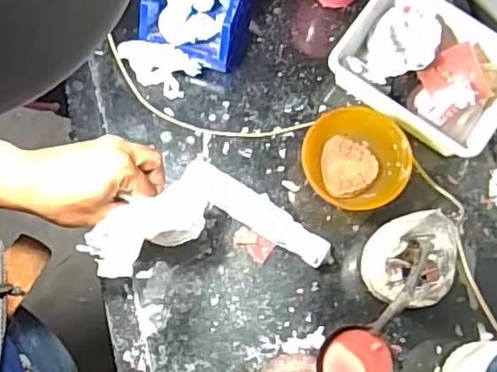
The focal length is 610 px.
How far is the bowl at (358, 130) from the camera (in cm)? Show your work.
Edges: (300, 158), (413, 158)
Physical size ≈ 12.2 cm
Size in the image = 413 − 300 = 113 px
Distance = focal length × physical size / size in the image = 610 × 12.2 / 113 = 65.9 cm
